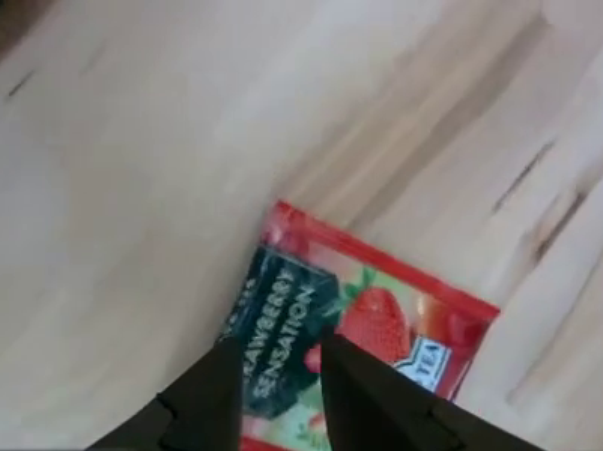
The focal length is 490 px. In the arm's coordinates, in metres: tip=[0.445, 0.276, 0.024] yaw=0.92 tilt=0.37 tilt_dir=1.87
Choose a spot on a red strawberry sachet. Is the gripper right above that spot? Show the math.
Red strawberry sachet: pixel (325, 283)
Spot straight below the gripper: (265, 346)
Offset right in the picture ≈ 0.016 m
Offset up in the picture ≈ 0.016 m
Picture right, in the arm's axes = (cos(yaw), sin(yaw)) = (cos(0.92), sin(0.92)) = (0.606, 0.796)
Picture up, in the arm's axes = (-sin(yaw), cos(yaw)) = (-0.796, 0.606)
Move = offset right × picture right + offset up × picture up = 0.016 × (0.606, 0.796) + 0.016 × (-0.796, 0.606) = (-0.003, 0.022) m
Goal = tip + move = (0.445, 0.276) + (-0.003, 0.022) = (0.442, 0.298) m
Distance to move = √((-0.003)² + 0.022²) = 0.022 m
Lined up (within 0.02 m)? 0.022 ≥ 0.02, so no
